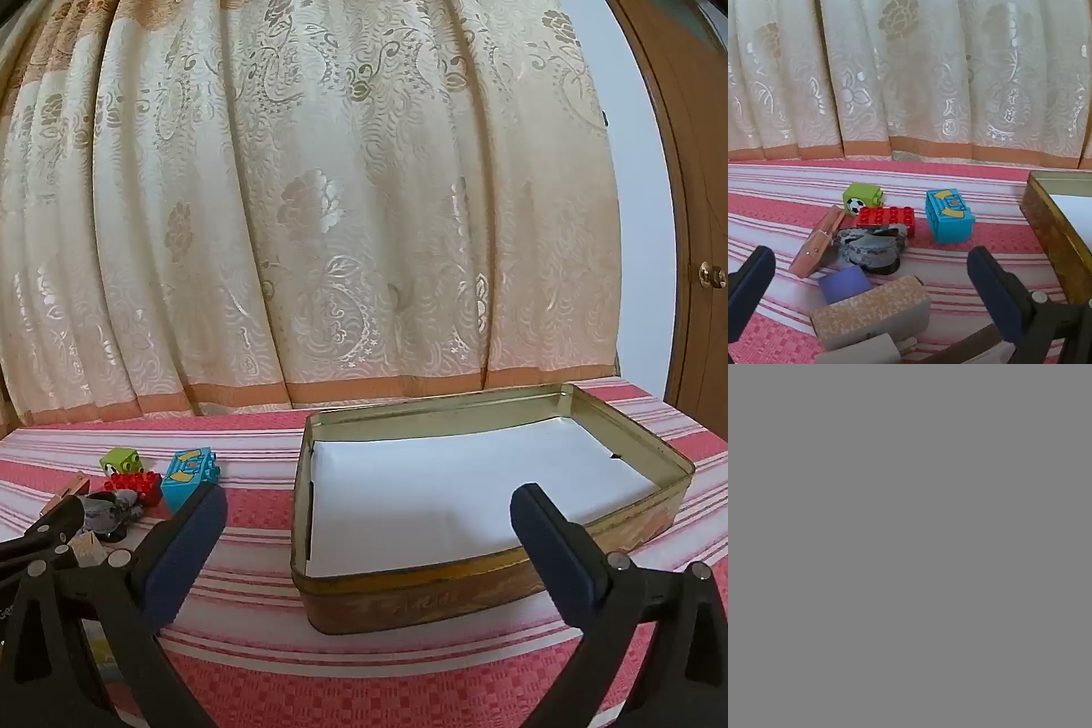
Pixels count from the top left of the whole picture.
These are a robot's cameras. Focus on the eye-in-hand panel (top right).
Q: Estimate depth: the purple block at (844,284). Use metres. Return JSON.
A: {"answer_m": 0.167}
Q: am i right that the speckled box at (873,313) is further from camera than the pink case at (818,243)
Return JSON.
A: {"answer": false}
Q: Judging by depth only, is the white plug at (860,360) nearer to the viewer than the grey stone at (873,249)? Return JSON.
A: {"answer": true}
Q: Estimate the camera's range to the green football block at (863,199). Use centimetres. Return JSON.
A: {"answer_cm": 26.7}
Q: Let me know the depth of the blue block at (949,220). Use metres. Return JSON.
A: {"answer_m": 0.230}
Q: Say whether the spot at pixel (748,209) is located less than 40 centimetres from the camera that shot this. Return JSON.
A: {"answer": true}
